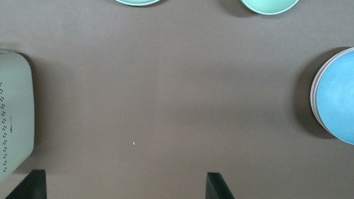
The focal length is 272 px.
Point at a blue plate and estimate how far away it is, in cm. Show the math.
Position in the image: (345, 97)
Opposite edges: (337, 53), (337, 138)
Apparent size = 138 - 53 = 85 px
Actual size ≈ 17.8 cm
Depth = focal length × actual size / apparent size = 272 × 17.8 / 85 = 57.0 cm
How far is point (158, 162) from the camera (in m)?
0.630
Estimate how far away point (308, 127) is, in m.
0.607
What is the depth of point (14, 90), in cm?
50.8
